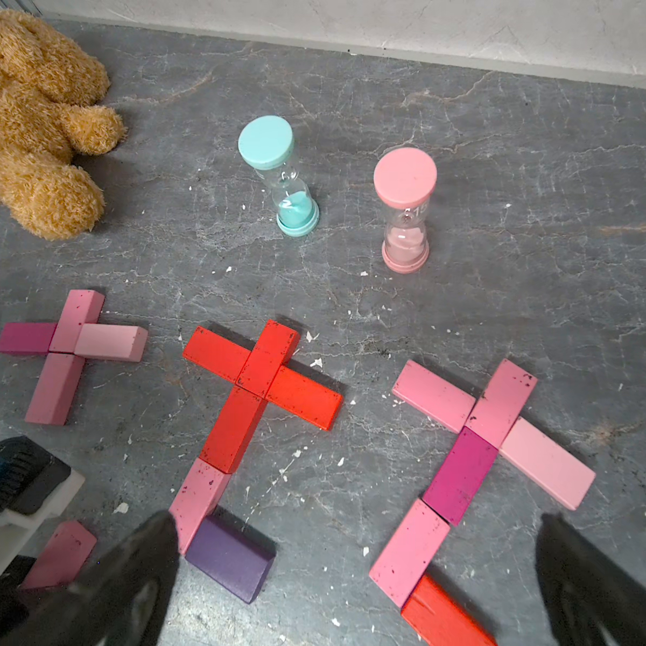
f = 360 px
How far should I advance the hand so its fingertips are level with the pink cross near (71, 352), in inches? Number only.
9.0
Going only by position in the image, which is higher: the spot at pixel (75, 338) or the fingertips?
the spot at pixel (75, 338)
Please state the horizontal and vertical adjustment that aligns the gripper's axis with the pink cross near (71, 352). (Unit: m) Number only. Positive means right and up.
-0.275, -0.087
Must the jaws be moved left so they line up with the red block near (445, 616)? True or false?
false
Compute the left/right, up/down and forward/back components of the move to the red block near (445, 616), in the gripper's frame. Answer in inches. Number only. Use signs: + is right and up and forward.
2.2, -7.2, 2.8
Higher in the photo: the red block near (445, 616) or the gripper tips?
the gripper tips
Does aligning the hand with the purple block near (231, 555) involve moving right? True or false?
false
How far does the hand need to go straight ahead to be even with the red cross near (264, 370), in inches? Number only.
7.7
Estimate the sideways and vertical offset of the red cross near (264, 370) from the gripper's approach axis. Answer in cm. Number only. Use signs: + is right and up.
-8.5, -8.2
